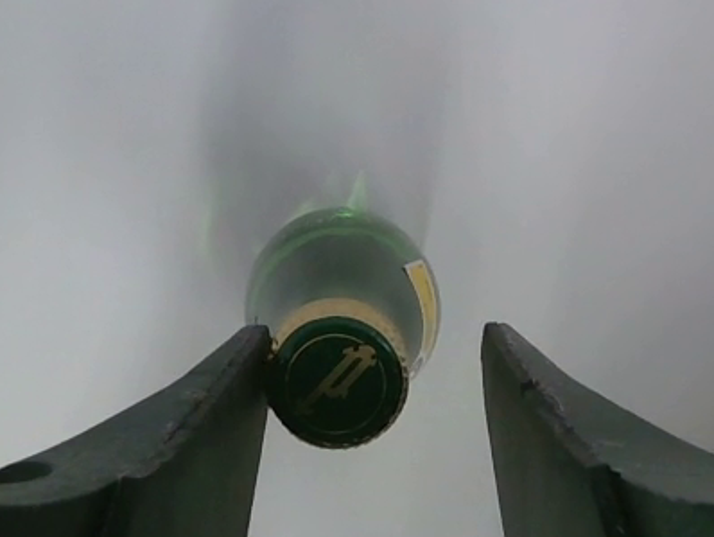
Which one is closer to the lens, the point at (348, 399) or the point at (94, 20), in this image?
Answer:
point at (348, 399)
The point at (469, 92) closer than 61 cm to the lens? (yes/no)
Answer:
yes
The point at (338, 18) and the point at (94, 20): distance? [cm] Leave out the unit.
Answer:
10.5
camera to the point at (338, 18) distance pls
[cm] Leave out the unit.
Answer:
30.3
